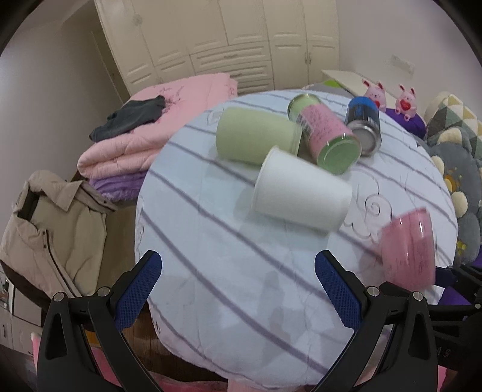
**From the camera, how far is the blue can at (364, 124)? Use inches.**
7.7 in

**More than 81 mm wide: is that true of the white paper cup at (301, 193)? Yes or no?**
no

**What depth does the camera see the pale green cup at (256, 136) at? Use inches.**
8.3 in

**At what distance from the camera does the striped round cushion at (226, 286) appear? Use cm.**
15.9 cm

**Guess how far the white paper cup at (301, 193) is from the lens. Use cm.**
15.0 cm

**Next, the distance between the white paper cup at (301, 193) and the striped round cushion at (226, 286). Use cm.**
10.8 cm

